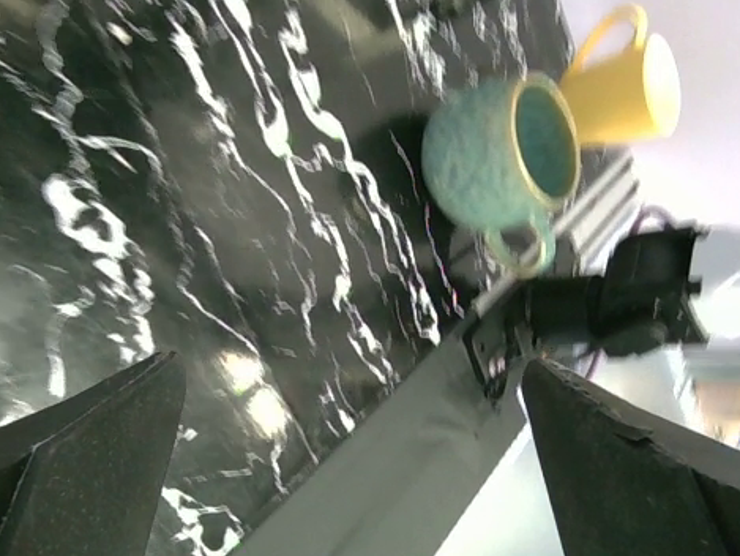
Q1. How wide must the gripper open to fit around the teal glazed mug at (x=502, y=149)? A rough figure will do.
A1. 11 cm

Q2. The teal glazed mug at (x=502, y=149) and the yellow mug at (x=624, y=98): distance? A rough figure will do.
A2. 21 cm

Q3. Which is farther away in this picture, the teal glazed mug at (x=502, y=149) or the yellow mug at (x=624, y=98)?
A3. the yellow mug

